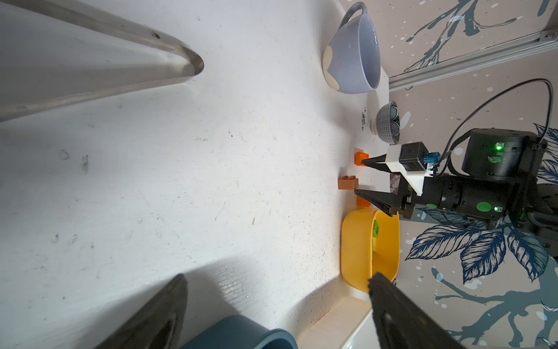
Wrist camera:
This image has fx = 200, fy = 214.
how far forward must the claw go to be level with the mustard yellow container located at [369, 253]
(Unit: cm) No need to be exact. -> About 19 centimetres, forward only.
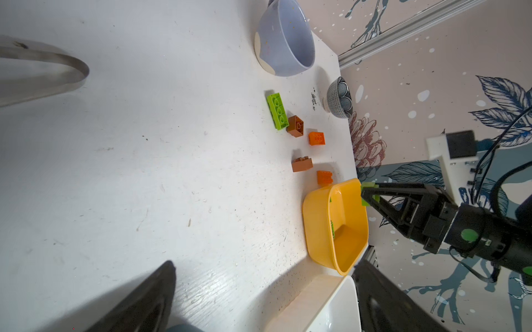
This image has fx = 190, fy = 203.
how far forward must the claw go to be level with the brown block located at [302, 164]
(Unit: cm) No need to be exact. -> About 27 centimetres, forward only.
